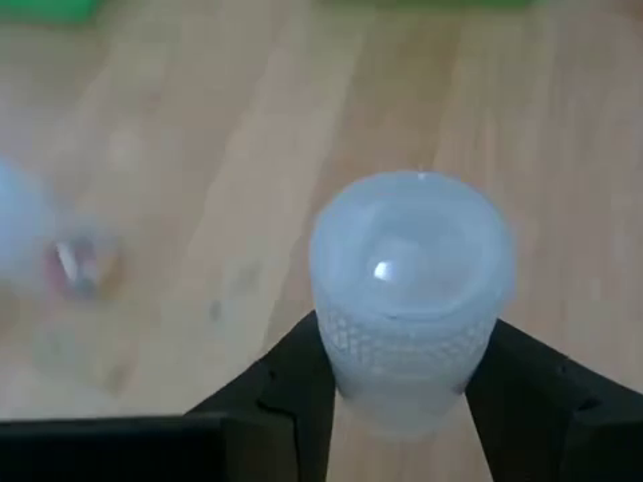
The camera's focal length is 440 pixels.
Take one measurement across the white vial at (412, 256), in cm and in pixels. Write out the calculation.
True size ≈ 4.6 cm
Edges: (352, 399), (446, 177)
Size in the image = √((446 - 352)² + (399 - 177)²) = 241 px
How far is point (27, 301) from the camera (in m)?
0.182
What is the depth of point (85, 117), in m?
0.224
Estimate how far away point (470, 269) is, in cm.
6.6
